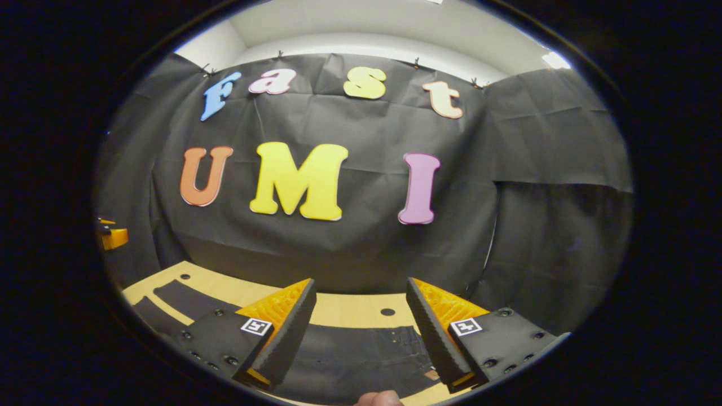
- farther from viewpoint the point at (374,132) vs the point at (393,326): the point at (374,132)
- lens-to-point at (439,229) distance: 27.4 inches
- the point at (489,201) camera depth: 28.0 inches
- the point at (439,229) to the point at (489,201) dist: 12.7 inches
- depth at the point at (487,201): 28.0 inches
- camera proximity the point at (514,222) vs the point at (225,160): the point at (225,160)
